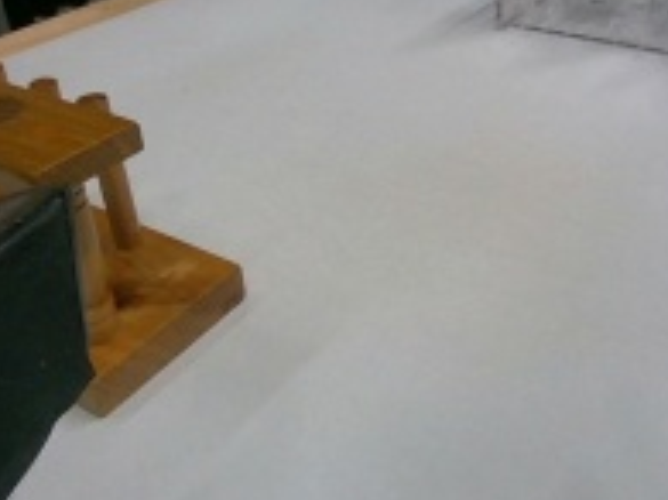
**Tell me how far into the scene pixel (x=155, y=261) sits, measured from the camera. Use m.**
Around 0.273 meters

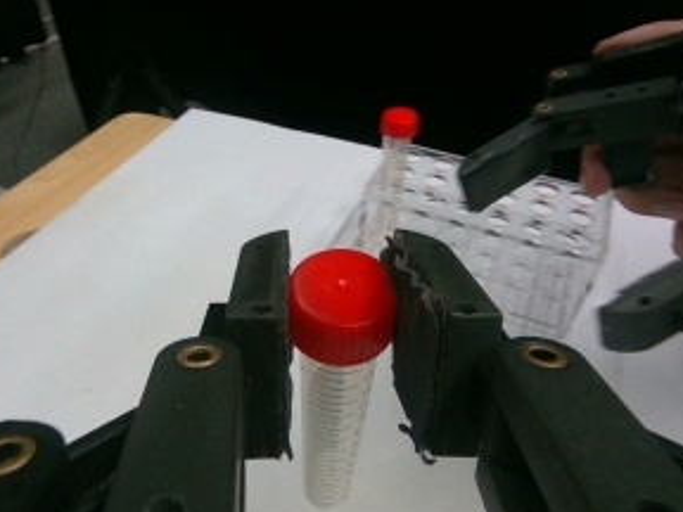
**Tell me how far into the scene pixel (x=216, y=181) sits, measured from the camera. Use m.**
Around 0.479 meters

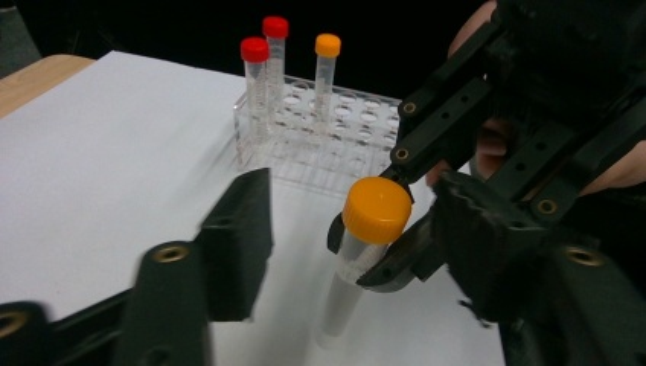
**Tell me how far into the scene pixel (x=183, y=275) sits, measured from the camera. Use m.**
Around 0.062 meters

